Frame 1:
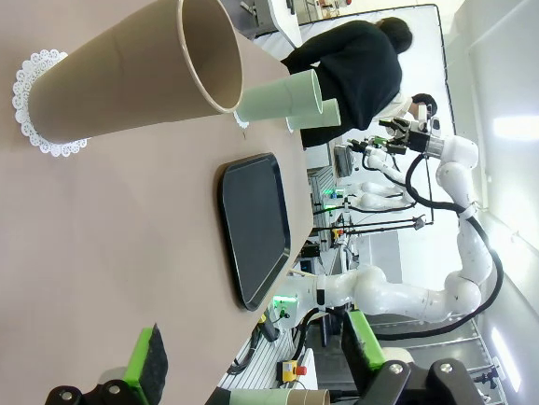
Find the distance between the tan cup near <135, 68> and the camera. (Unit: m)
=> 0.17 meters
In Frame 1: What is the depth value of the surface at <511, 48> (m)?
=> 2.31 meters
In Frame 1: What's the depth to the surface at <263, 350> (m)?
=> 1.02 meters
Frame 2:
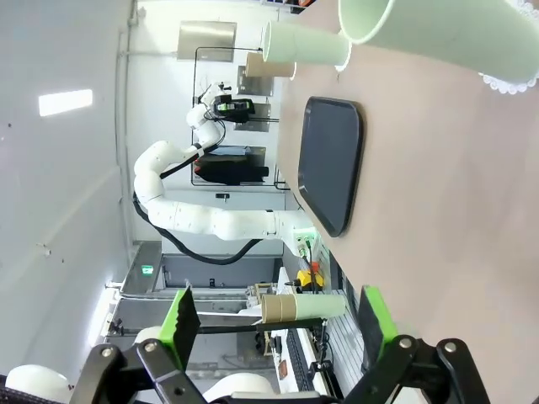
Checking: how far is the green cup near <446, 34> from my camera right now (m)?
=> 0.14 meters
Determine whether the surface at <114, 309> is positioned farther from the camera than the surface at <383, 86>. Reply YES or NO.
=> YES
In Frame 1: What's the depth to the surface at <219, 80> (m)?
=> 0.23 meters
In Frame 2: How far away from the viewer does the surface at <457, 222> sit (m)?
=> 0.28 meters
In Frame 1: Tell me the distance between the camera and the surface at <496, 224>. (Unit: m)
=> 3.16 meters
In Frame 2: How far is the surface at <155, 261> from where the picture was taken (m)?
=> 4.64 meters
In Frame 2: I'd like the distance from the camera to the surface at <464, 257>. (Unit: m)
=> 0.26 meters
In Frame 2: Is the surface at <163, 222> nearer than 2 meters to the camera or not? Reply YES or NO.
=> YES
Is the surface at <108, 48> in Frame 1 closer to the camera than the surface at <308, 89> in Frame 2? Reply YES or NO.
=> YES
